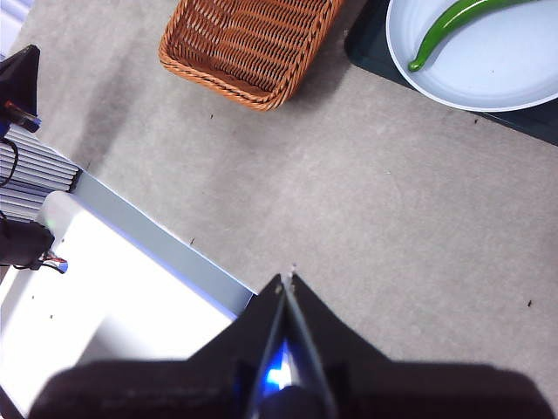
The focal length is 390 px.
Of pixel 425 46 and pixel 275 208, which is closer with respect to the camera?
pixel 425 46

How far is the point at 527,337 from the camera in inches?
12.58

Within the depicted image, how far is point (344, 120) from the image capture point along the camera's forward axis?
42.1 cm

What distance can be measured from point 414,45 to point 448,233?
18.7 cm

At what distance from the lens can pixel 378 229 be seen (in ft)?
1.261

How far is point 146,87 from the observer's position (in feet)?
1.818

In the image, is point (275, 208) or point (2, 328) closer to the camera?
point (275, 208)

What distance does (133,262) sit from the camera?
0.511 metres

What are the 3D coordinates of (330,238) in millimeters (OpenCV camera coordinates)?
(45, 31, 404)

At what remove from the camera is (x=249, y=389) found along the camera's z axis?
69 mm

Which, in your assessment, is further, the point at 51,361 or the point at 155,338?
the point at 51,361

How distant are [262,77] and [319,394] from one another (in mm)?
429

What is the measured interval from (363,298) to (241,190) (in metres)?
0.185

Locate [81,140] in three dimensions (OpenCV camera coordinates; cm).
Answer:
(-30.5, -10.2, 59.0)

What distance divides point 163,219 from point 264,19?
275 millimetres

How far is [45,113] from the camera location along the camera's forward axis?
0.639 metres

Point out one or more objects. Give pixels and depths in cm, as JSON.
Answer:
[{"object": "plate", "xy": [514, 71], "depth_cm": 35.3}]

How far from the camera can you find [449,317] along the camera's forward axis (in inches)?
13.61
